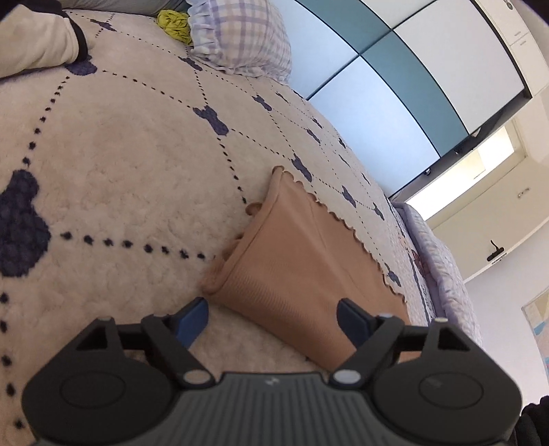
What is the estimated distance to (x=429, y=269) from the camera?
0.79 metres

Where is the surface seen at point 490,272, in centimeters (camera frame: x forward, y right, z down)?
(149.9, 177.4, 25.2)

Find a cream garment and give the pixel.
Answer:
(34, 45)

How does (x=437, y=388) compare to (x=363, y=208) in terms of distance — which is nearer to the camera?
(x=437, y=388)

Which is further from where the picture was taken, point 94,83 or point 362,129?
point 362,129

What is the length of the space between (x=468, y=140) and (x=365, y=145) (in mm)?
773

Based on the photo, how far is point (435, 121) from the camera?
4.138 feet

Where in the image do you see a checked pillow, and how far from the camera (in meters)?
[240, 41], 0.453 meters

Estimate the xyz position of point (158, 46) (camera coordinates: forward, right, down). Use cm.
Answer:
(34.1, -21.2, -36.6)

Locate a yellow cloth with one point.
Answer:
(175, 24)

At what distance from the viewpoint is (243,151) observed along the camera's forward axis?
1.047ft

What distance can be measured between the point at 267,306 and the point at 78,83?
267 millimetres

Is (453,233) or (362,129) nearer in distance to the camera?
(362,129)

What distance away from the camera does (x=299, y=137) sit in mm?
573

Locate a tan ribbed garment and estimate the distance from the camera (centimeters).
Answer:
(302, 268), 19.4 centimeters

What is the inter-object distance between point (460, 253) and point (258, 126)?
7.143ft

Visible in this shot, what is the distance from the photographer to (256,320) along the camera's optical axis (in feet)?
0.53

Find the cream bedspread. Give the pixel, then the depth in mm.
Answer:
(120, 178), 155 mm

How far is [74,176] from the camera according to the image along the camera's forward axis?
0.12 metres

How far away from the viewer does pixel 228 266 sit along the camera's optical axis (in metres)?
0.15

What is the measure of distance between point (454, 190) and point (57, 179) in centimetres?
299.7

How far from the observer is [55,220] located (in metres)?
0.10
